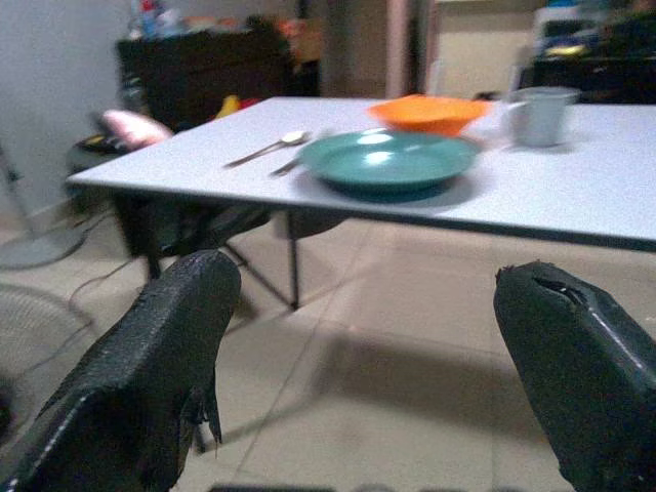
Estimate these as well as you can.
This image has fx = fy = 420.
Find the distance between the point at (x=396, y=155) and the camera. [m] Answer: ~0.593 m
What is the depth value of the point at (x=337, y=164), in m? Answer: ~0.573 m
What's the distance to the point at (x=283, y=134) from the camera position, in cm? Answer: ~78.1 cm
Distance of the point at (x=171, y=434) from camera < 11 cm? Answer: yep
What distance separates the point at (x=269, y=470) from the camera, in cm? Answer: ~90.4 cm
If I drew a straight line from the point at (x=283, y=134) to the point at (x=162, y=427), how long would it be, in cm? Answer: ~75.7 cm
